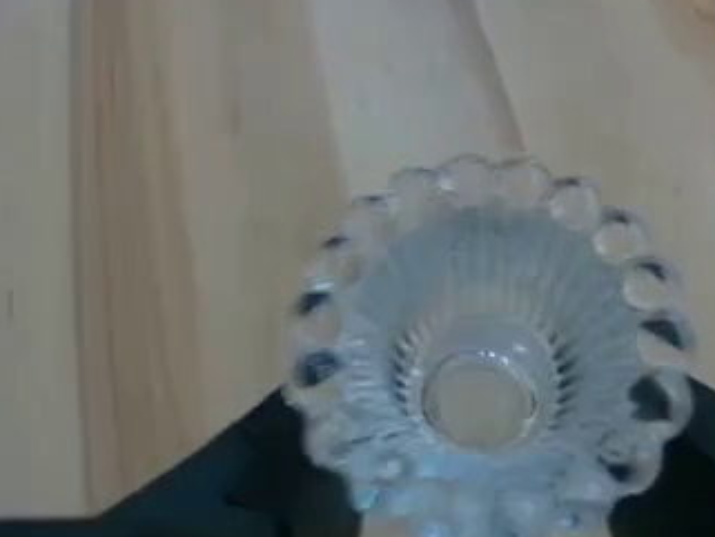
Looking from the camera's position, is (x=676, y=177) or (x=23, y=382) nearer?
(x=676, y=177)

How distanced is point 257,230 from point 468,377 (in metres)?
0.102

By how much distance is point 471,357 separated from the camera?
0.295 ft

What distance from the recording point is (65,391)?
0.178 meters

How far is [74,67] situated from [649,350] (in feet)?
0.650

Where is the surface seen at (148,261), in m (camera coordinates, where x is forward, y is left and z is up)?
(0.186, 0.052, 0.002)

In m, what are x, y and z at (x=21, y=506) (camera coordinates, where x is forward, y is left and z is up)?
(0.170, 0.075, -0.054)

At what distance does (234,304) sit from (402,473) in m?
0.107

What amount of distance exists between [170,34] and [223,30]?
1.7 centimetres

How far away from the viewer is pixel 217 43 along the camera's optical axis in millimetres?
209

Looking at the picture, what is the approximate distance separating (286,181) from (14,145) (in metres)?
0.086

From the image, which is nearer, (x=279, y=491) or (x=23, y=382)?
(x=279, y=491)

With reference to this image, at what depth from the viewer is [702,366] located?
0.142 metres

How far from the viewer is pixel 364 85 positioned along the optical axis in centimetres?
19.0

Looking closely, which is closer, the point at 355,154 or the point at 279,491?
the point at 279,491

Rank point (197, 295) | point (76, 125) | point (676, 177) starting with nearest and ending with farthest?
point (676, 177), point (197, 295), point (76, 125)

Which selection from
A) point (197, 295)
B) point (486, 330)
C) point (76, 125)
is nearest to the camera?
point (486, 330)

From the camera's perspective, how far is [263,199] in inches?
7.26

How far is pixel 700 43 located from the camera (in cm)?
16.8

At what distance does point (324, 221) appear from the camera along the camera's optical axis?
17.7 centimetres

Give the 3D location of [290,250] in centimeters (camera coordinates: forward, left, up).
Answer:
(17.7, 1.6, 0.4)

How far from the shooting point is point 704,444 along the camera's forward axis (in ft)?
0.222

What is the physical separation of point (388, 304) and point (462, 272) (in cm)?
1.0
